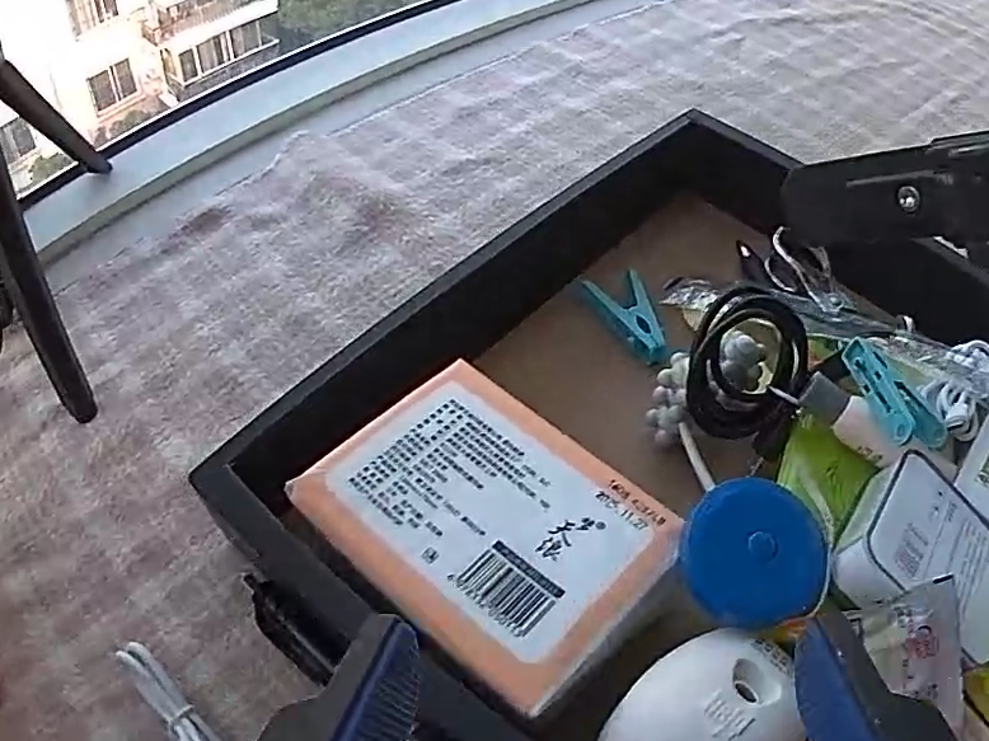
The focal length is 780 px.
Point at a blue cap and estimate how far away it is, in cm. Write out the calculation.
Position in the image: (753, 549)
Edge pixels: (727, 482), (776, 623)
Size in the image = sqrt((776 - 727)^2 + (623 - 482)^2) = 149 px
Actual size ≈ 4.8 cm
Distance from the camera = focal length * actual size / size in the image = 780 * 4.8 / 149 = 25.1 cm
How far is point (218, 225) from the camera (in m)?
0.38
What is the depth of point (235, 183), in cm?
40.1
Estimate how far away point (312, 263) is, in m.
0.37
